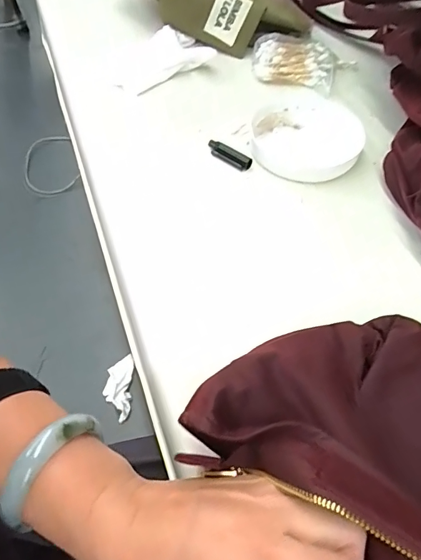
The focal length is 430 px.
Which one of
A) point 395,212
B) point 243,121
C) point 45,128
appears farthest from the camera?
point 45,128

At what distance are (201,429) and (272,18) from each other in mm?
516

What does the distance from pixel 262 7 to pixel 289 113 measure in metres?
0.164

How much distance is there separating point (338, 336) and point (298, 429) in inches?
3.25

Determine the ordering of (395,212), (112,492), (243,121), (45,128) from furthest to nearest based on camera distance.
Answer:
1. (45,128)
2. (243,121)
3. (395,212)
4. (112,492)

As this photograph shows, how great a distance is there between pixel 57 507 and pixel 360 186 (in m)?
0.357

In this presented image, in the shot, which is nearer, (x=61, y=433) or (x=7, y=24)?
(x=61, y=433)

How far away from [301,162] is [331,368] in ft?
0.762

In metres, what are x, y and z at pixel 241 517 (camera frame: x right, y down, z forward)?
(0.013, 0.102, 0.184)

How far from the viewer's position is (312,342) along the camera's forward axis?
266 millimetres

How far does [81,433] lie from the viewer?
232mm

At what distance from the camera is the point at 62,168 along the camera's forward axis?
1.551 meters

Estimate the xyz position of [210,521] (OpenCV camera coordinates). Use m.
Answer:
(0.000, 0.105, 0.185)

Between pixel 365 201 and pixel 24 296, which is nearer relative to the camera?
pixel 365 201

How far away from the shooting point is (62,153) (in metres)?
1.551

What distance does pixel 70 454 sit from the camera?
22.0 cm

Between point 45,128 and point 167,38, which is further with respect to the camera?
point 45,128

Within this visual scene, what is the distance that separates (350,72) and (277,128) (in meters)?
0.155

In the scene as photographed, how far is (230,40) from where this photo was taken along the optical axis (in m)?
0.529

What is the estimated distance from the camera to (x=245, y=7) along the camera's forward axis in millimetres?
508

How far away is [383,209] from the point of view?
39.4 centimetres

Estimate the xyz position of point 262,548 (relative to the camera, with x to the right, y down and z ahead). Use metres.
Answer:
(0.021, 0.109, 0.173)

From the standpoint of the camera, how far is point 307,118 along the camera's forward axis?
0.457 m
